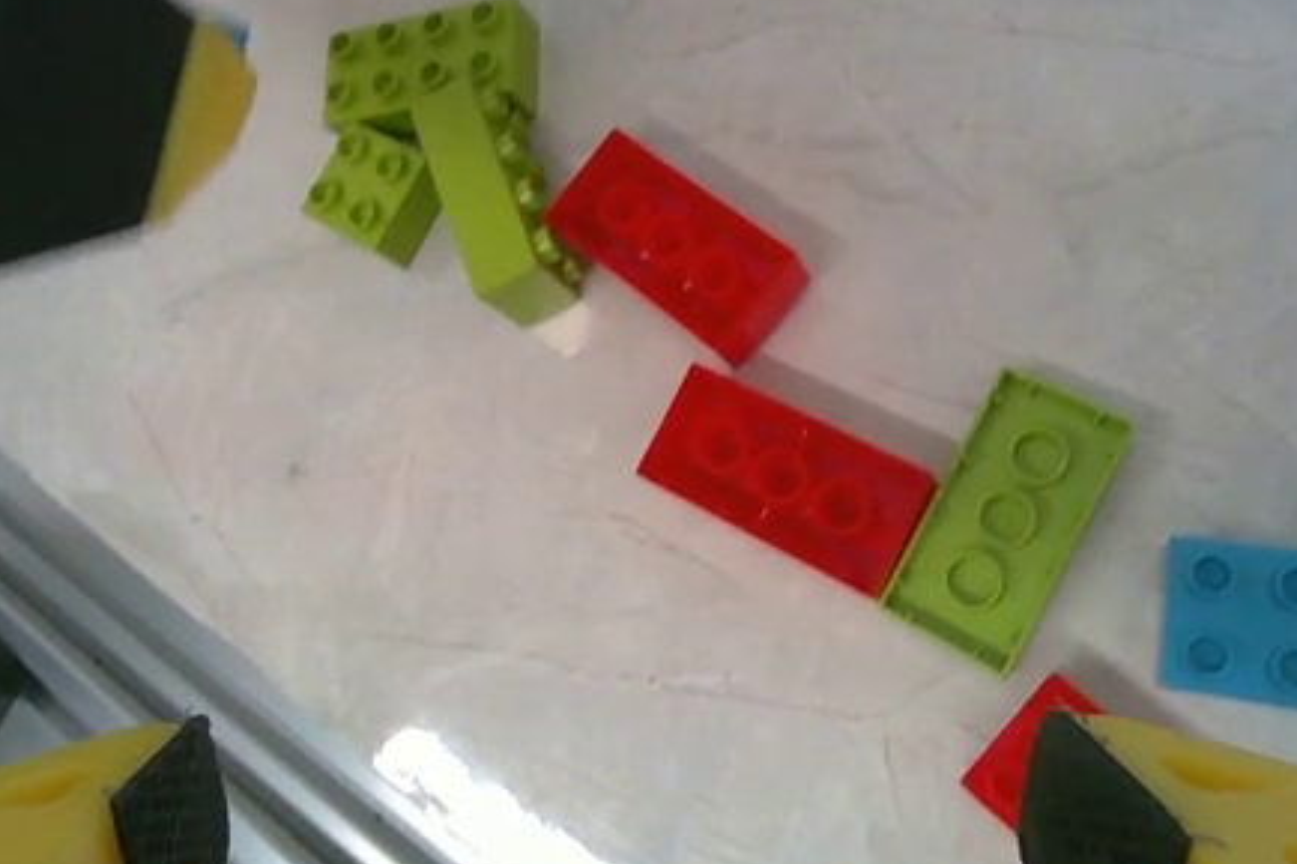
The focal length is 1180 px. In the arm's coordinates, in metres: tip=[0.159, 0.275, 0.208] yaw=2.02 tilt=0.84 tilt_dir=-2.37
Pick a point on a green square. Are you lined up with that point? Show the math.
Green square: at (996, 536)
Where the gripper would land, going straight down: (911, 748)
Gap right in the image: about 0.024 m
Gap up in the image: about 0.045 m
Image right, in the arm's axes = (cos(yaw), sin(yaw)) = (cos(2.02), sin(2.02)) = (-0.434, 0.901)
Image up, in the arm's axes = (-sin(yaw), cos(yaw)) = (-0.901, -0.434)
Move = gap right * image right + gap up * image up = 0.024 * (-0.434, 0.901) + 0.045 * (-0.901, -0.434) = (-0.051, 0.002) m
Goal = tip + move = (0.159, 0.275) + (-0.051, 0.002) = (0.108, 0.277) m
Distance to move = sqrt((-0.051)^2 + 0.002^2) = 0.051 m
Lined up (within 0.02 m)? 0.051 >= 0.02, so no
